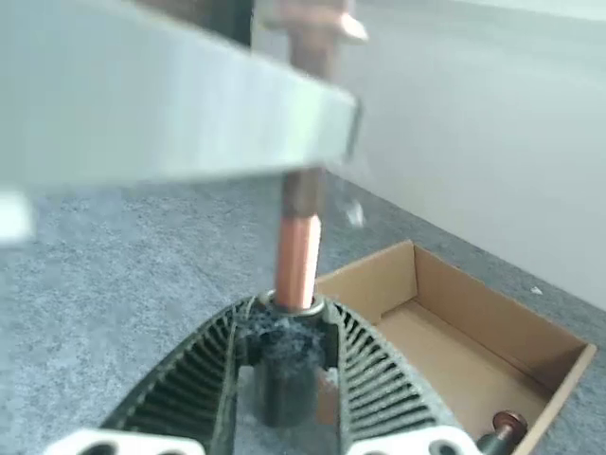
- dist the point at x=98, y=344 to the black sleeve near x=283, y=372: 0.226 m
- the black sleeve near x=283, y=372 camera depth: 0.105 m
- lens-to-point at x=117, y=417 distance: 0.077 m
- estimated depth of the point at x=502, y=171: 0.449 m
